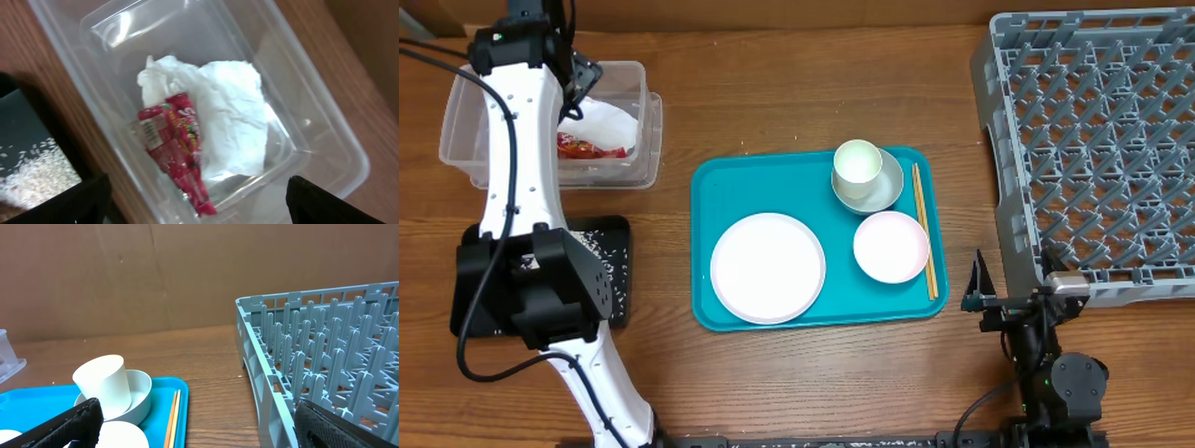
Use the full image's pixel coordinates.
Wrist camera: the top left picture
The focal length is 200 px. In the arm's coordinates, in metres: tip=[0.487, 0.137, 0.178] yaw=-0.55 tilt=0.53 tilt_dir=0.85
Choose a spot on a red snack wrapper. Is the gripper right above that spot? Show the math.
Red snack wrapper: at (178, 145)
Going straight down, the gripper lands at: (187, 151)
Offset right in the image ≈ -0.011 m
Offset up in the image ≈ 0.006 m
Image right, in the arm's axes = (cos(yaw), sin(yaw)) = (cos(-0.55), sin(-0.55)) = (0.853, -0.523)
Image up, in the arm's axes = (-sin(yaw), cos(yaw)) = (0.523, 0.853)
Move = offset right × image right + offset up × image up = -0.011 × (0.853, -0.523) + 0.006 × (0.523, 0.853) = (-0.006, 0.011) m
New position = tip + move = (0.487, 0.137) + (-0.006, 0.011) = (0.481, 0.148) m
Distance to move = √((-0.006)² + 0.011²) = 0.013 m
Lined up (within 0.02 m)? 0.013 < 0.02, so yes
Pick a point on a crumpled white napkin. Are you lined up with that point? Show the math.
Crumpled white napkin: at (230, 112)
Going straight down, the gripper lands at: (187, 151)
Offset right in the image ≈ 0.055 m
Offset up in the image ≈ 0.046 m
Image right, in the arm's axes = (cos(yaw), sin(yaw)) = (cos(-0.55), sin(-0.55)) = (0.853, -0.523)
Image up, in the arm's axes = (-sin(yaw), cos(yaw)) = (0.523, 0.853)
Move = offset right × image right + offset up × image up = 0.055 × (0.853, -0.523) + 0.046 × (0.523, 0.853) = (0.071, 0.010) m
New position = tip + move = (0.487, 0.137) + (0.071, 0.010) = (0.558, 0.147) m
Distance to move = √(0.071² + 0.010²) = 0.072 m
Lined up (within 0.02 m)? 0.072 ≥ 0.02, so no
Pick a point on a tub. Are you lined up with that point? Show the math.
Tub: at (324, 112)
Going straight down, the gripper lands at: (187, 151)
Offset right in the image ≈ 0.134 m
Offset up in the image ≈ 0.043 m
Image right, in the arm's axes = (cos(yaw), sin(yaw)) = (cos(-0.55), sin(-0.55)) = (0.853, -0.523)
Image up, in the arm's axes = (-sin(yaw), cos(yaw)) = (0.523, 0.853)
Move = offset right × image right + offset up × image up = 0.134 × (0.853, -0.523) + 0.043 × (0.523, 0.853) = (0.137, -0.033) m
New position = tip + move = (0.487, 0.137) + (0.137, -0.033) = (0.624, 0.104) m
Distance to move = √(0.137² + (-0.033)²) = 0.141 m
Lined up (within 0.02 m)? 0.141 ≥ 0.02, so no
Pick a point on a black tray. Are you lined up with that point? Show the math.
Black tray: at (25, 143)
Going straight down, the gripper lands at: (187, 151)
Offset right in the image ≈ -0.207 m
Offset up in the image ≈ 0.003 m
Image right, in the arm's axes = (cos(yaw), sin(yaw)) = (cos(-0.55), sin(-0.55)) = (0.853, -0.523)
Image up, in the arm's axes = (-sin(yaw), cos(yaw)) = (0.523, 0.853)
Move = offset right × image right + offset up × image up = -0.207 × (0.853, -0.523) + 0.003 × (0.523, 0.853) = (-0.175, 0.111) m
New position = tip + move = (0.487, 0.137) + (-0.175, 0.111) = (0.312, 0.248) m
Distance to move = √((-0.175)² + 0.111²) = 0.207 m
Lined up (within 0.02 m)? 0.207 ≥ 0.02, so no
